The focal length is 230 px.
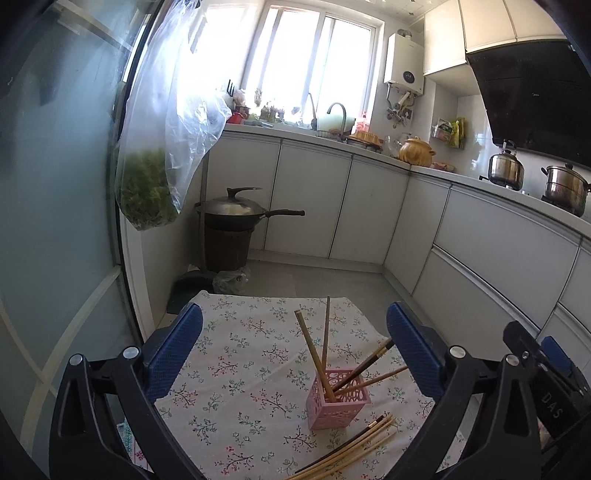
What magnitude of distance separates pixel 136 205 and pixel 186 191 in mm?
66

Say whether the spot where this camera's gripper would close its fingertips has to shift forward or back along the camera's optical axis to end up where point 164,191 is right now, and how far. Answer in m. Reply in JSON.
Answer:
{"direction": "forward", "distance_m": 0.099}

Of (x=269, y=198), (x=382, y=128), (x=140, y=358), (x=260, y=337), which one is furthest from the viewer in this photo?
(x=382, y=128)

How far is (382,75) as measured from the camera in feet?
4.77

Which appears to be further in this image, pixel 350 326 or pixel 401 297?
pixel 401 297

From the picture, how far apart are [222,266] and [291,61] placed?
67.63 inches

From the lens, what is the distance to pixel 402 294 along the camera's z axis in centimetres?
124.1

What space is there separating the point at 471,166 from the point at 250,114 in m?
1.73

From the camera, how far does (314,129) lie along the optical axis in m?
1.56

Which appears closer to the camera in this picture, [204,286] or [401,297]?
[204,286]

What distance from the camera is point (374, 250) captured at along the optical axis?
4.716 ft

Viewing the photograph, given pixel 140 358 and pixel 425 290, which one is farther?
pixel 425 290

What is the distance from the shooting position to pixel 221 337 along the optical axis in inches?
17.96

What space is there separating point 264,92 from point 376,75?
3.169 ft

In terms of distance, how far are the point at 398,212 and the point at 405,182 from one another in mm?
204

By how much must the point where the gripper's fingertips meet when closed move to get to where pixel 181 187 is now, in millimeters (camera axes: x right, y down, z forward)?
(-137, -99, 113)

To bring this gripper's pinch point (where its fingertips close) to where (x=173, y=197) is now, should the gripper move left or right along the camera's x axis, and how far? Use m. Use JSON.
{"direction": "left", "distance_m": 0.142}

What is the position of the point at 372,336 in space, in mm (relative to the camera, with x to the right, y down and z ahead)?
(199, 249, 537)

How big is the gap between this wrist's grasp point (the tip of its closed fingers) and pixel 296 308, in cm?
49.4

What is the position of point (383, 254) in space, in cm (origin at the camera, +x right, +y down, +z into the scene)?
(59.3, 8.9, 145.9)

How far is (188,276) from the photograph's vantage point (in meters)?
0.95

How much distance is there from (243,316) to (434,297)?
0.92 meters

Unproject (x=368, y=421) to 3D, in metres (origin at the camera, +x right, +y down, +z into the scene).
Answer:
(0.134, 0.334, 0.309)

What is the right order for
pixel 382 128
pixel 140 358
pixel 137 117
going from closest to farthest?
pixel 140 358 < pixel 137 117 < pixel 382 128

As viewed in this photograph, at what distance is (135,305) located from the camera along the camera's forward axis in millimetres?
363

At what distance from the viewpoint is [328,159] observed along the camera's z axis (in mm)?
1182

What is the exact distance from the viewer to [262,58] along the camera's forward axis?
1439 mm
